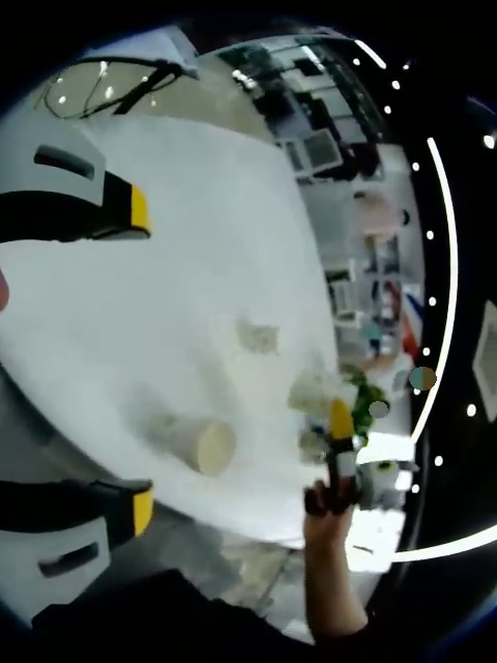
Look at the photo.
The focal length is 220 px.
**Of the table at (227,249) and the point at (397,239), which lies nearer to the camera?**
the table at (227,249)

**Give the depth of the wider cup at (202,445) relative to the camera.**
22.7 centimetres

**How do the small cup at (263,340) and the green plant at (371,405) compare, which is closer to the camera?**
the small cup

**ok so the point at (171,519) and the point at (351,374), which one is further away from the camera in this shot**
the point at (351,374)

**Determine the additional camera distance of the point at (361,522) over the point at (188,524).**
285.7 centimetres

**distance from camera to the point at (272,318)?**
58.4 centimetres

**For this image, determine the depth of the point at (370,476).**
23.9 centimetres

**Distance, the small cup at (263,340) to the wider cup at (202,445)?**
25.5 centimetres

